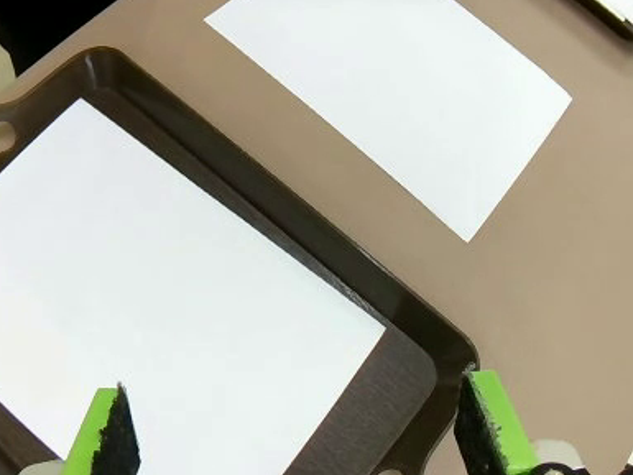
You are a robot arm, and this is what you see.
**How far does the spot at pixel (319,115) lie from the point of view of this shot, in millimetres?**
Roughly 483 mm.

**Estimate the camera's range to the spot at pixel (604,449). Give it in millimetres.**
The camera is 431 mm from the spot at pixel (604,449).

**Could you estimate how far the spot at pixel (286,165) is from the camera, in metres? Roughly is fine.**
0.46 m from the camera.

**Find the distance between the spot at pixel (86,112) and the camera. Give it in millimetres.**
About 436 mm from the camera.

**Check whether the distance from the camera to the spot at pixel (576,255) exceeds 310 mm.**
Yes.

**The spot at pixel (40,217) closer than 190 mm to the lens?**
No.

